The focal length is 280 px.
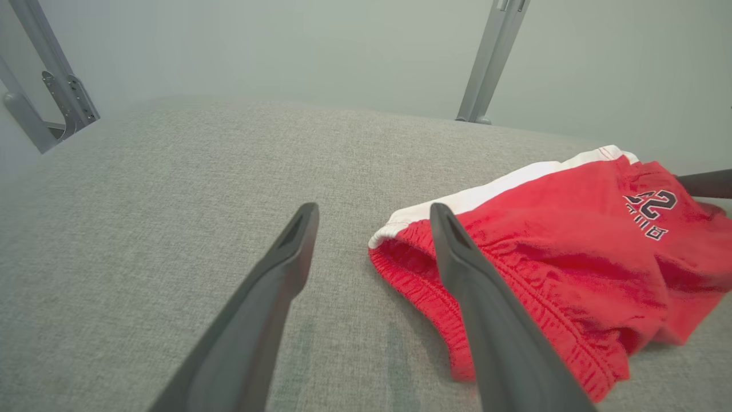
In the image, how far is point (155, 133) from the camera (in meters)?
0.29

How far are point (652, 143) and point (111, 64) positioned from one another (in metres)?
1.38

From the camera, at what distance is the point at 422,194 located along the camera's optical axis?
0.770ft

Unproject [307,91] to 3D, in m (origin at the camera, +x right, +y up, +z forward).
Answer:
(-0.141, 0.253, 0.670)

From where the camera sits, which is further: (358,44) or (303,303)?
(358,44)

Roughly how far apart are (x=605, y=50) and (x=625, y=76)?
0.09 metres

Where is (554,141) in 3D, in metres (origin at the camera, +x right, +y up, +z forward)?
(0.234, 0.069, 0.342)

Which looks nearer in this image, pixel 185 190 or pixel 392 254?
pixel 392 254

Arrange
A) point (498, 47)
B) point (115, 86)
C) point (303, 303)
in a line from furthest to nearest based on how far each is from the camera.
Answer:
point (115, 86) → point (498, 47) → point (303, 303)

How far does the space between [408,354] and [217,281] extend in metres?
0.12

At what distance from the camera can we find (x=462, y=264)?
0.252 feet

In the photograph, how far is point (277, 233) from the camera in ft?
0.64

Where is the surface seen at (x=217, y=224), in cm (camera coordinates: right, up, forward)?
(-10.7, -2.0, 19.8)

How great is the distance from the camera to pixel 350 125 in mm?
320

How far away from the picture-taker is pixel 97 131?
0.969 ft

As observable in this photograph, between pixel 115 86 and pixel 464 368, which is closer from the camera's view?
pixel 464 368

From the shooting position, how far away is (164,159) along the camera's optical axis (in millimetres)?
251

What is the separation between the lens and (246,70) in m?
0.65

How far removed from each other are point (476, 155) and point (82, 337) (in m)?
0.33

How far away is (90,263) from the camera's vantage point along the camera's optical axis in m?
0.17

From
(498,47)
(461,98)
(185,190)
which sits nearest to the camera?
(185,190)

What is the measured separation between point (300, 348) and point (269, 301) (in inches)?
3.72

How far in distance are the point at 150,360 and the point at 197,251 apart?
6.6 cm
